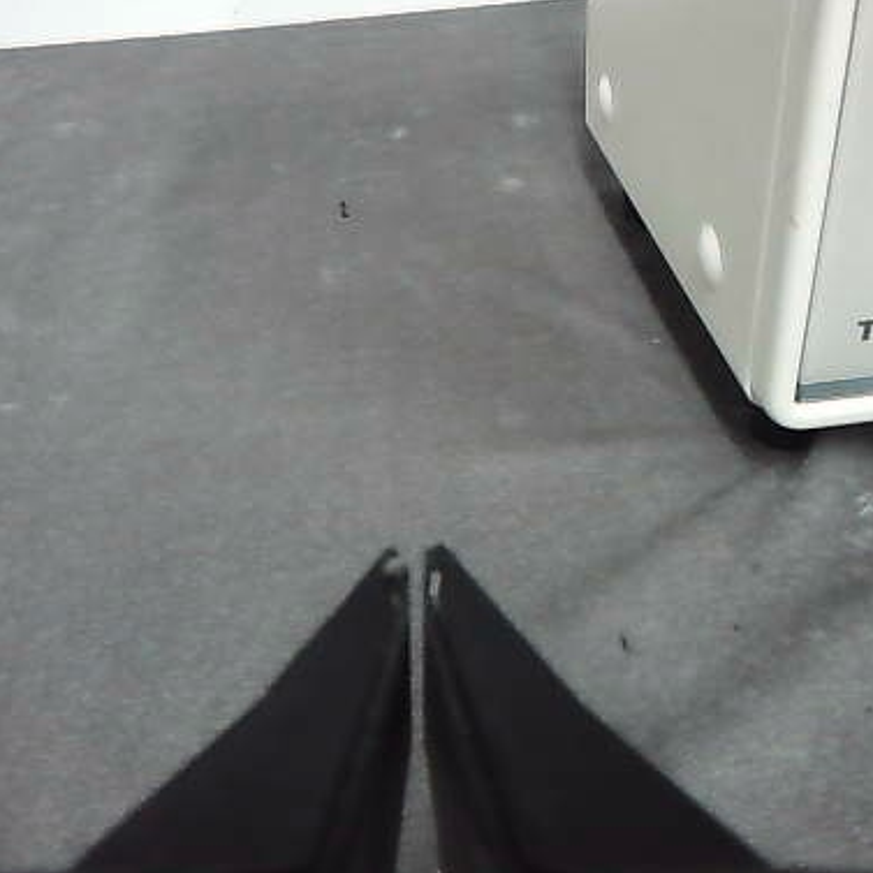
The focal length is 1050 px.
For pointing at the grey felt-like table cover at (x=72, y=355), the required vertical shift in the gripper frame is down.
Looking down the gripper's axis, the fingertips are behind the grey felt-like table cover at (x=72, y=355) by 9 inches.
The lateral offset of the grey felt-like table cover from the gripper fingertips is 5 inches left.
